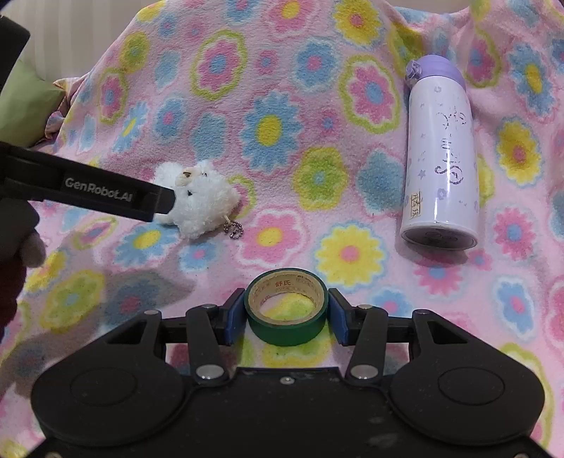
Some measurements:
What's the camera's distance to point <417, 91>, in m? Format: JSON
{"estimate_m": 0.198}

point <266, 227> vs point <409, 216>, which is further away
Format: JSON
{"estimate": "point <266, 227>"}

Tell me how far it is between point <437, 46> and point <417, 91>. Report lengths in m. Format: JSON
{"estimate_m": 0.088}

